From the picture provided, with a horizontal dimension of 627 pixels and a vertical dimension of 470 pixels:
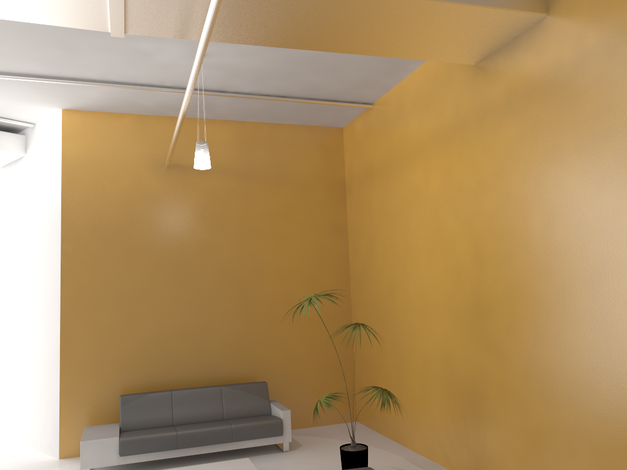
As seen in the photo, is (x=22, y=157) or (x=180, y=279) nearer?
(x=180, y=279)

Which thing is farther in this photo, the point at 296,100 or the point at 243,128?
the point at 243,128

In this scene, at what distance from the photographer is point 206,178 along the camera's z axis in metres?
7.76

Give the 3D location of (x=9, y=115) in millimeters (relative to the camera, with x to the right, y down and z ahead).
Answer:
(-4149, -1625, 7411)

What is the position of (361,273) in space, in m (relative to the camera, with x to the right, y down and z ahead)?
(0.70, 0.56, 7.90)

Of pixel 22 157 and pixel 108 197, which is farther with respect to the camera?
pixel 22 157

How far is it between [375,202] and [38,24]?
14.6 feet

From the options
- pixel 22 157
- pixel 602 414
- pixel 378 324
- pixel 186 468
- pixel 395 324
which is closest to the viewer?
pixel 602 414

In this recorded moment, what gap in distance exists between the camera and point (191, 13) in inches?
158

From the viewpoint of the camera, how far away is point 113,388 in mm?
7053

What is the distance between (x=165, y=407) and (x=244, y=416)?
101cm

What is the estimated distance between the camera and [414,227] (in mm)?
6443

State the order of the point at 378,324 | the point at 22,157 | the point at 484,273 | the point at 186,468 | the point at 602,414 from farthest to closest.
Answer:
the point at 22,157 > the point at 378,324 > the point at 186,468 > the point at 484,273 > the point at 602,414

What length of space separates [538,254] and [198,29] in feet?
10.8

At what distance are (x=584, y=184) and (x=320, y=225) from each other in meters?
4.61

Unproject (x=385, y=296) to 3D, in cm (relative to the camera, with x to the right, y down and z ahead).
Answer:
(95, 81, 718)

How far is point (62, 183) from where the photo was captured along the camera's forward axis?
713cm

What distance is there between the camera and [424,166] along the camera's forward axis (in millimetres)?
6225

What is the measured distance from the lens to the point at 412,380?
6.50 m

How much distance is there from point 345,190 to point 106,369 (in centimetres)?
424

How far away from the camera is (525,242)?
4.66 meters

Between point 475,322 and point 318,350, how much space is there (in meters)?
3.19

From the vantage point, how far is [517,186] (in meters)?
4.75
